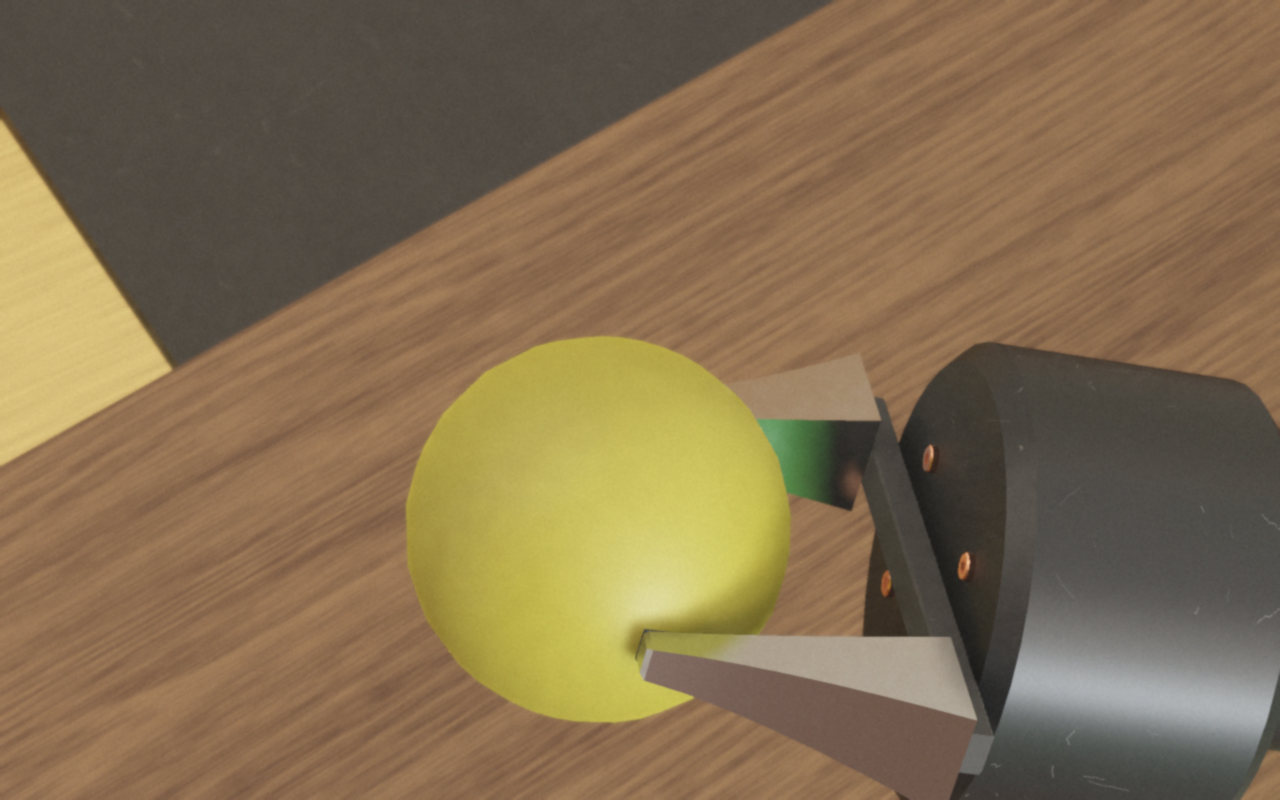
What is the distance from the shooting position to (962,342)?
1.072 meters

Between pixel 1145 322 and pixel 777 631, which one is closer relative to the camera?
pixel 777 631

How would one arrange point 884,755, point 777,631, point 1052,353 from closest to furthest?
1. point 884,755
2. point 1052,353
3. point 777,631

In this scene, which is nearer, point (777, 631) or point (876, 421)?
point (876, 421)

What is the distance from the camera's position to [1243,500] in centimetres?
70.3

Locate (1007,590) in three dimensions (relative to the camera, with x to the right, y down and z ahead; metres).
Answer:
(0.061, 0.032, 0.691)

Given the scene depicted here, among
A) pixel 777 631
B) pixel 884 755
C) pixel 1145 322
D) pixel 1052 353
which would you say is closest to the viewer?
pixel 884 755

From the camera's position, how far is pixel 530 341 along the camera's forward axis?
1039 mm

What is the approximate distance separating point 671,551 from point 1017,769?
0.072 metres

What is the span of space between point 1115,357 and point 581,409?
0.415 m

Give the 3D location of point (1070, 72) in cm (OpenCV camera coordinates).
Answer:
(11.7, -8.9, 112.6)

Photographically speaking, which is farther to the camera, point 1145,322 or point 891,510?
point 1145,322

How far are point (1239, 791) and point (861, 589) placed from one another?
319 millimetres

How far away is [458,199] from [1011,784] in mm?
1508

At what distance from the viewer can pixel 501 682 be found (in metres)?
0.701

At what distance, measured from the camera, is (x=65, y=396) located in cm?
154.4

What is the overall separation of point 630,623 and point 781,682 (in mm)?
27

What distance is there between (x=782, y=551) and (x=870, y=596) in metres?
0.061

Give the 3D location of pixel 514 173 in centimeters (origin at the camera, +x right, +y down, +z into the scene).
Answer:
(-6.7, -12.1, 221.2)

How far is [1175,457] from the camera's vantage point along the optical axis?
0.704 meters

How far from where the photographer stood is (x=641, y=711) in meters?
0.704

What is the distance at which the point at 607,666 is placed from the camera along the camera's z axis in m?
0.691

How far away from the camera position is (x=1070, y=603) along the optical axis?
0.691 meters
